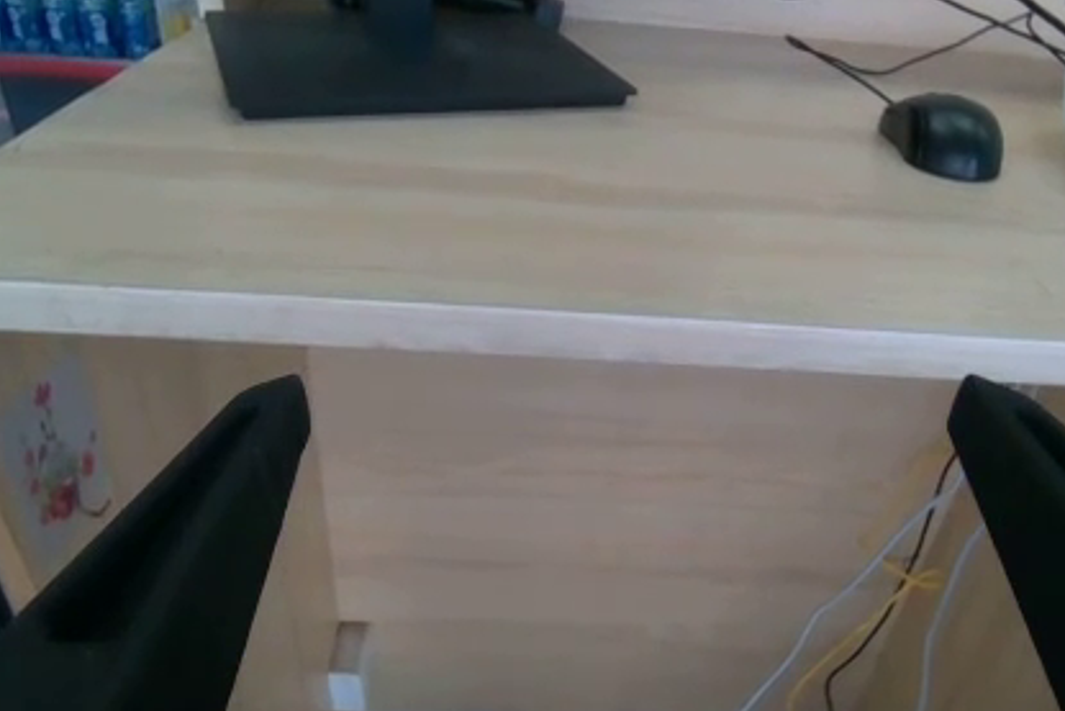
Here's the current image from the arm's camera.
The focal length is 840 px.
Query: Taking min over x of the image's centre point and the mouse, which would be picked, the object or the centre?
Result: the centre
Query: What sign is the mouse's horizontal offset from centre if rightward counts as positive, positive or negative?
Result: positive
